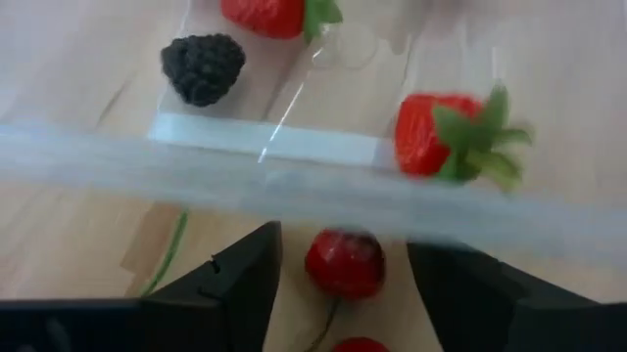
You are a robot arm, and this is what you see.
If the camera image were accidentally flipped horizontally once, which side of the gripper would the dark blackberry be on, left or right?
Right.

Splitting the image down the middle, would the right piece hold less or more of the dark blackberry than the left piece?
Less.

